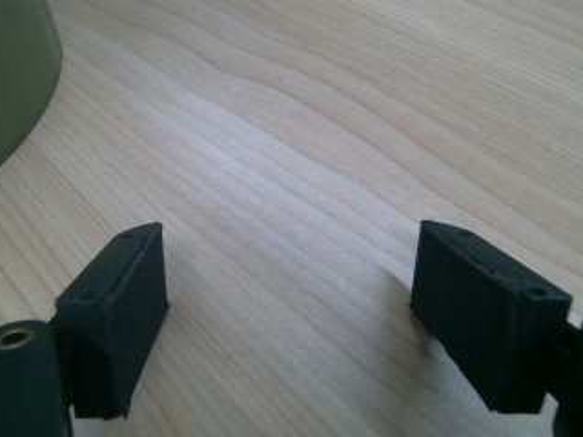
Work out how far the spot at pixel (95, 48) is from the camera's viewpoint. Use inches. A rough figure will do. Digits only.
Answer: 6
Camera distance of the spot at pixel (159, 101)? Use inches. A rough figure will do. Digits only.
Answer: 6
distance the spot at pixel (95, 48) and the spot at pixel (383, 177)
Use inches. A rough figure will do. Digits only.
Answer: 5
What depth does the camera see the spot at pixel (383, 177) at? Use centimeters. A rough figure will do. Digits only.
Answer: 13
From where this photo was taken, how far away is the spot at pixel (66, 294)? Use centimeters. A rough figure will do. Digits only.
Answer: 6
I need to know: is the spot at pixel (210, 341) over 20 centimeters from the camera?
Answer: no
